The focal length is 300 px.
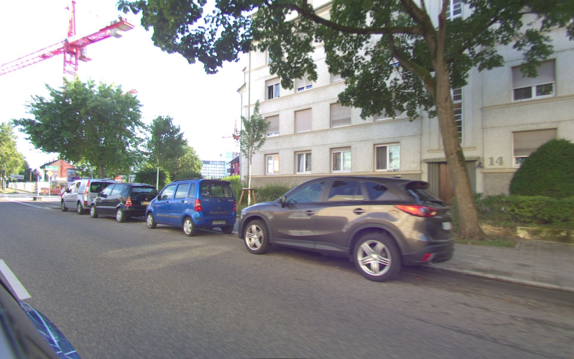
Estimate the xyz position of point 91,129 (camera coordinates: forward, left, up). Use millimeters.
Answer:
(25431, 16333, 4035)

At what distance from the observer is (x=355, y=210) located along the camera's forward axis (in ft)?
16.0

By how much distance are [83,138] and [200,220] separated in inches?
883

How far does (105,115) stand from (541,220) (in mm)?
28363

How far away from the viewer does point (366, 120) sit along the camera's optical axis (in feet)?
51.5

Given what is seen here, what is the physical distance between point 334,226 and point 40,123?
2728 centimetres

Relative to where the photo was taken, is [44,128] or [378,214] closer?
[378,214]

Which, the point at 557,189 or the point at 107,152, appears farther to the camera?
the point at 107,152

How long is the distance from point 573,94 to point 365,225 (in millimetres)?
14284

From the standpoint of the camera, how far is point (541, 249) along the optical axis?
765 centimetres

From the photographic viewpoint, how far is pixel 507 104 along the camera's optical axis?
14116mm

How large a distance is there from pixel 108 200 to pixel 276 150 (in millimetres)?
13416

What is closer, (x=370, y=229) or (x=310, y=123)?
(x=370, y=229)

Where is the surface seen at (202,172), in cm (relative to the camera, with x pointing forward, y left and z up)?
(4762, 1280, 93)

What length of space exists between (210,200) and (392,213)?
282 inches

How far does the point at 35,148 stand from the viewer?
23078 mm

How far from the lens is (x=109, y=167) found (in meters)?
29.0

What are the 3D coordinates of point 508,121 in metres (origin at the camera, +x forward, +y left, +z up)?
(14.06, -10.66, 2.58)

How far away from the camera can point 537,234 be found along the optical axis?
804 cm

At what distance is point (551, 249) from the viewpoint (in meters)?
7.55

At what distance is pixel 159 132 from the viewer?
61.2 ft

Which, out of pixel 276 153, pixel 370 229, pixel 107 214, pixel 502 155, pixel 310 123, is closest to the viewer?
pixel 370 229

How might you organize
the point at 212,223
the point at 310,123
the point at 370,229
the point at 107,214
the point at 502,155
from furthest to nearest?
the point at 310,123 → the point at 502,155 → the point at 107,214 → the point at 212,223 → the point at 370,229
